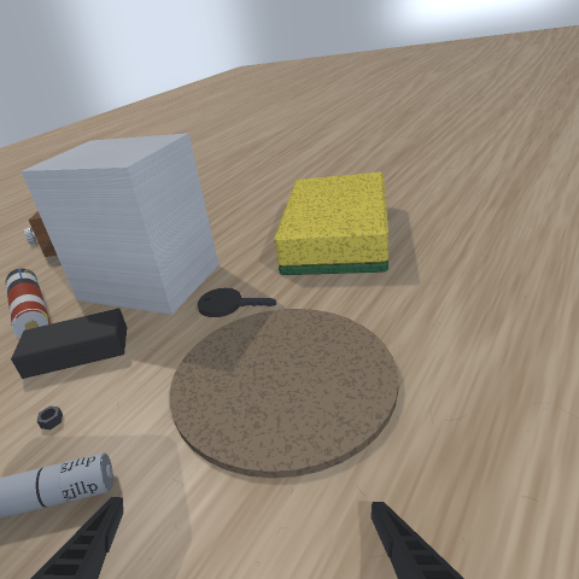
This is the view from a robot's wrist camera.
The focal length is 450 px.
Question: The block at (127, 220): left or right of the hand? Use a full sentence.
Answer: The side of the gripper that the block at (127, 220) is on is the left.

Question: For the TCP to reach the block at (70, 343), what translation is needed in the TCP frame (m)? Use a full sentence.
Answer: From the current fingertip position, the block at (70, 343) is reached by moving 0.091 m to the left, 0.025 m up and 0.100 m forward.

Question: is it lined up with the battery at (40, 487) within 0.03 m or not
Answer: no

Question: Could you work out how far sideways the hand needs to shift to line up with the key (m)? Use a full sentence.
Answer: The lateral shift required before the jaws line up with the key is 0.009 m to the left.

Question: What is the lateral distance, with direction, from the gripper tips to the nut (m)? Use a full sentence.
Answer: To line the gripper up with the nut, it needs to move 0.093 m to the left.

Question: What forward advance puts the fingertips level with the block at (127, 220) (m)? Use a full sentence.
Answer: Along the gripper's pointing direction, the block at (127, 220) lies ahead of the fingertips by 0.118 m.

